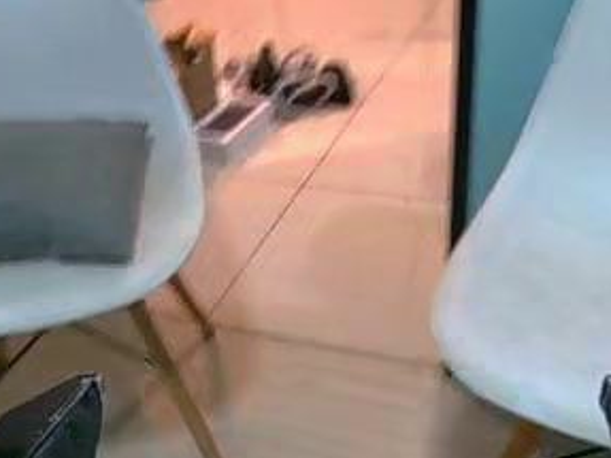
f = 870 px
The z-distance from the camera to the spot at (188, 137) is 110.5 cm.
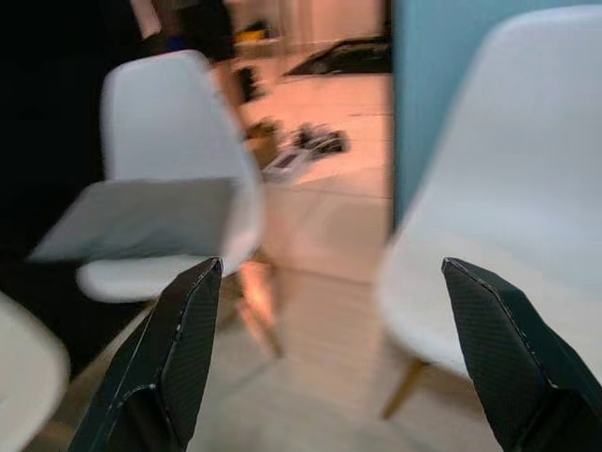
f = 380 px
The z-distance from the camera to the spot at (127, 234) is 84.0 cm.
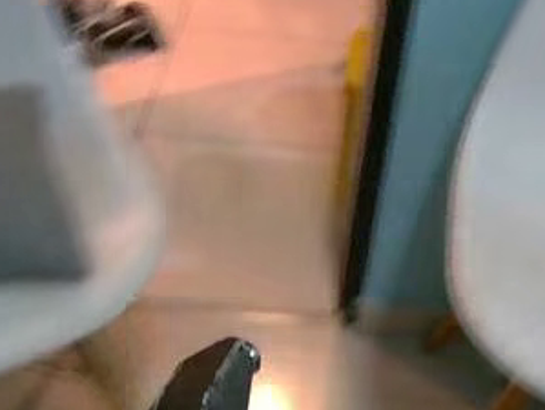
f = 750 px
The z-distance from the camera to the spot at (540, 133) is 82.0 cm.
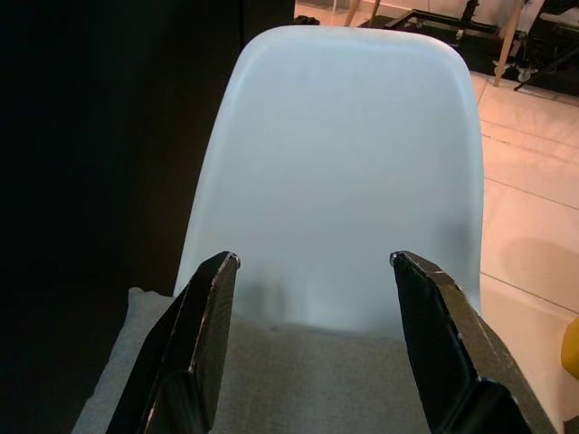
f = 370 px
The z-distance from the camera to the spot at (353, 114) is 41.5 cm.
